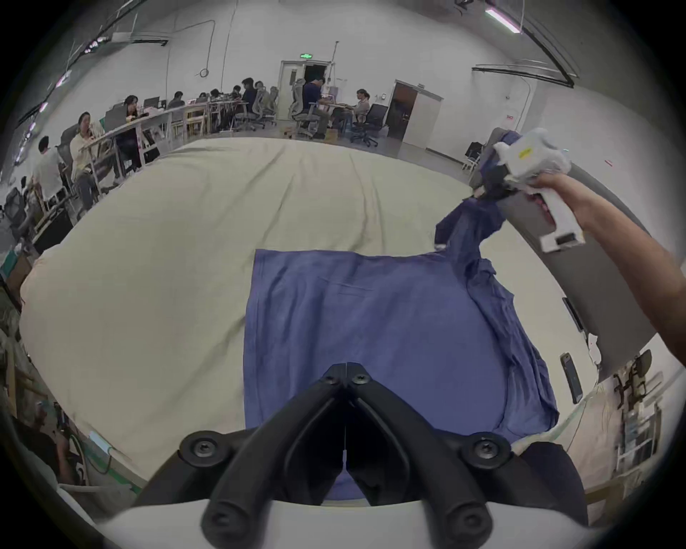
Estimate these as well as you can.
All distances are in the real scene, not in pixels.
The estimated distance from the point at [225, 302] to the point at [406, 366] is 27.9 centimetres.
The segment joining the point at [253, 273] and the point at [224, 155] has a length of 73.8 centimetres.
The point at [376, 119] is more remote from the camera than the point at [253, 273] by 320.3 centimetres.
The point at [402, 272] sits 39.2 centimetres from the camera.
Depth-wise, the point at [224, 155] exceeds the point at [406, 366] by 43.2 centimetres.
